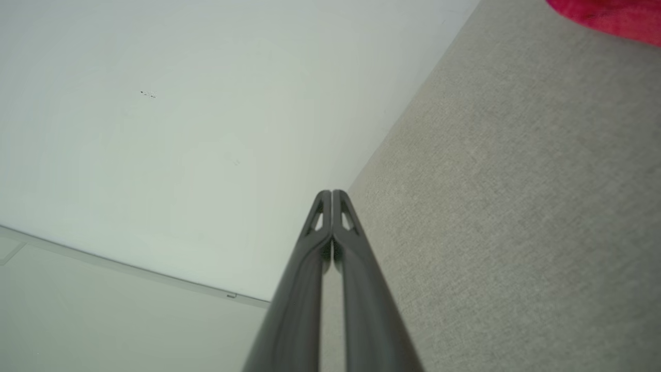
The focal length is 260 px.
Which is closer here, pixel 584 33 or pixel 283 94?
pixel 584 33

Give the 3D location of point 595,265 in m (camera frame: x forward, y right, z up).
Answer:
(0.121, 0.136, -0.042)

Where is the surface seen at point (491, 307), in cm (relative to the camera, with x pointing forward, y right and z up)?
(15.9, 10.6, -8.1)

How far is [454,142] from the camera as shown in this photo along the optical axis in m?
0.249

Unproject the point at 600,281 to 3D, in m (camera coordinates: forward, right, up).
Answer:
(0.116, 0.135, -0.049)

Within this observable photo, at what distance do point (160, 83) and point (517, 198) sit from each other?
2.333 ft

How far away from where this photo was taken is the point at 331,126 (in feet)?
2.080

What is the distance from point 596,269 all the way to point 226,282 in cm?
111.7

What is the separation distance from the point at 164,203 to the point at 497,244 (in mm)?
890

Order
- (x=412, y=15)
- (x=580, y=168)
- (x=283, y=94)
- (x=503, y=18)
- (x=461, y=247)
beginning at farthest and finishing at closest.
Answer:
(x=283, y=94), (x=412, y=15), (x=503, y=18), (x=461, y=247), (x=580, y=168)

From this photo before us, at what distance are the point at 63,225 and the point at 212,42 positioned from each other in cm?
88.9

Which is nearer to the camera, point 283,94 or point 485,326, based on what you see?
point 485,326

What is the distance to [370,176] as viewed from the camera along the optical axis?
41.9 cm

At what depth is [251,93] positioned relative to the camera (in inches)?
23.32

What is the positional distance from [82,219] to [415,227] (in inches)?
43.63

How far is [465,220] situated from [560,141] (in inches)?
3.25

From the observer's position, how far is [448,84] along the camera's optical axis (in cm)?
30.5

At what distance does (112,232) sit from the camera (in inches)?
34.25

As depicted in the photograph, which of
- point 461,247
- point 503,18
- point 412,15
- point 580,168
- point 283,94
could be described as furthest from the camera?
point 283,94

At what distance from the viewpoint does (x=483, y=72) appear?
0.822 ft

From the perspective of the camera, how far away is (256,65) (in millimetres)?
559

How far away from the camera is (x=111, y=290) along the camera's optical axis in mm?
914
